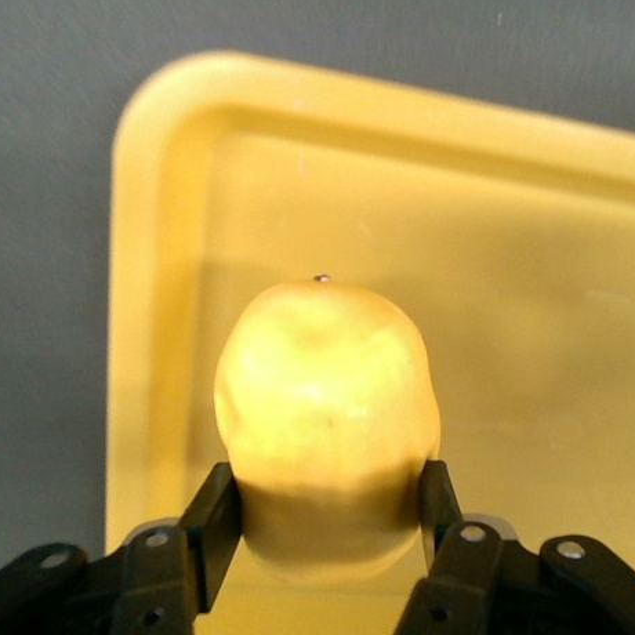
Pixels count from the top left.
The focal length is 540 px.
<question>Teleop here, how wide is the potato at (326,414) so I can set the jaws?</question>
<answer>5.9 cm</answer>
